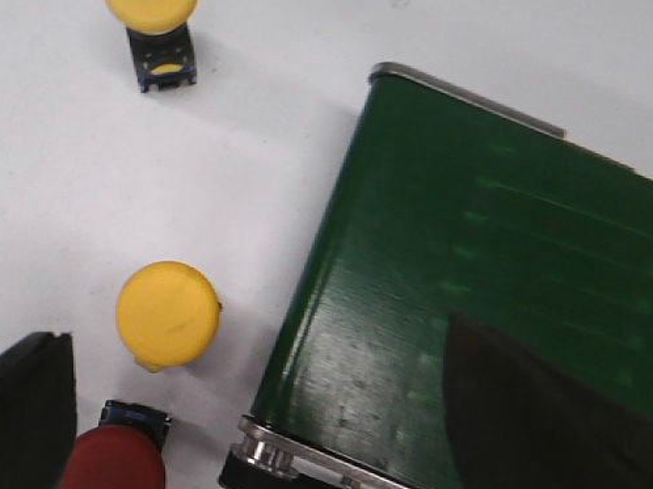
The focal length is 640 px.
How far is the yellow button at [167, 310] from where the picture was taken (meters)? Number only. 0.237
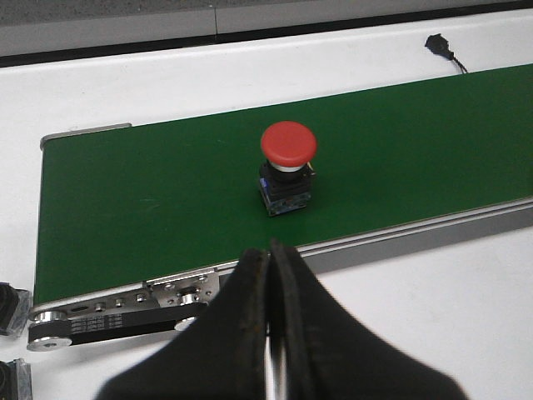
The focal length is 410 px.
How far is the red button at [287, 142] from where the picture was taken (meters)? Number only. 0.260
